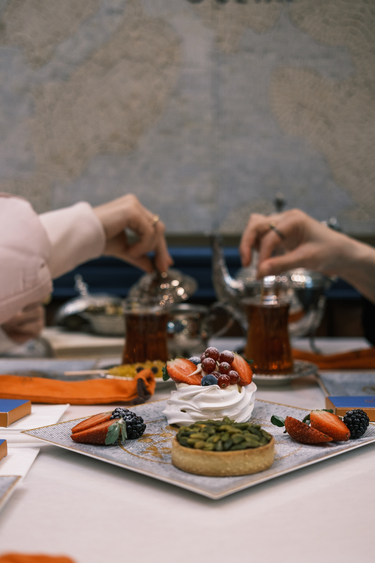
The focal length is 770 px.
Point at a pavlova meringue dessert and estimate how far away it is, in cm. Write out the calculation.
Position in the image: (210, 388)
Edge pixels: (171, 394), (253, 383)
Size in pixels = √((253 - 171)² + (394 - 383)²) = 83 px
Real size ≈ 7.5 cm
Depth = focal length · real size / size in pixels = 770 · 7.5 / 83 = 69.6 cm
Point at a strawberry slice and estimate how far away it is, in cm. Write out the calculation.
Position in the image: (93, 433)
Edge pixels: (74, 441), (116, 422)
Size in pixels = √((116 - 74)² + (441 - 422)²) = 46 px
Real size ≈ 3.7 cm
Depth = focal length · real size / size in pixels = 770 · 3.7 / 46 = 61.9 cm
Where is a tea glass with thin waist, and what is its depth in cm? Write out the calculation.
Position in the image: (269, 330)
Edge pixels: (266, 278), (270, 373)
Size in pixels = √((270 - 266)² + (373 - 278)²) = 95 px
Real size ≈ 11.1 cm
Depth = focal length · real size / size in pixels = 770 · 11.1 / 95 = 90.0 cm
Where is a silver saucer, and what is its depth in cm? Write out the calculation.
Position in the image: (286, 377)
Edge pixels: (254, 382), (317, 366)
Size in pixels = √((317 - 254)² + (382 - 366)²) = 65 px
Real size ≈ 7.4 cm
Depth = focal length · real size / size in pixels = 770 · 7.4 / 65 = 87.7 cm
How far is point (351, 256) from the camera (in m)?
1.10
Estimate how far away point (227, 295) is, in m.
1.06
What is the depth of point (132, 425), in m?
0.64
